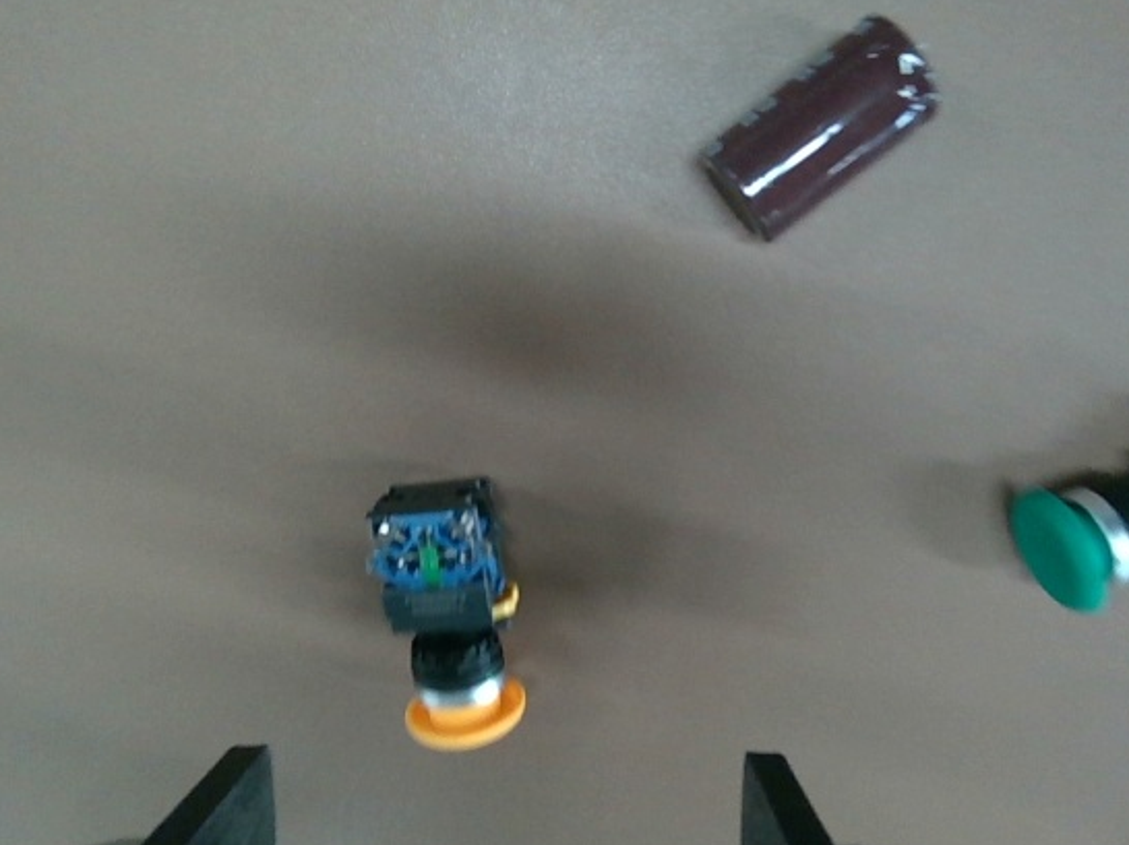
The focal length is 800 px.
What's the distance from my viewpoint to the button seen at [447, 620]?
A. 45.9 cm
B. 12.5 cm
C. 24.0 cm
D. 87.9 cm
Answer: C. 24.0 cm
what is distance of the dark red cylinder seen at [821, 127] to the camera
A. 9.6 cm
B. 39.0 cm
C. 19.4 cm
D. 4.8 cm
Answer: C. 19.4 cm
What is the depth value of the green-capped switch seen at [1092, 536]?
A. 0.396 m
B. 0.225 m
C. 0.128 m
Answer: B. 0.225 m
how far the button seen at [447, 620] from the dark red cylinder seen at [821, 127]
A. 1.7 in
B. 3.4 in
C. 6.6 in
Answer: C. 6.6 in
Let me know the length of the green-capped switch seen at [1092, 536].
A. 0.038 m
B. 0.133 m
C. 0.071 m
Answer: A. 0.038 m
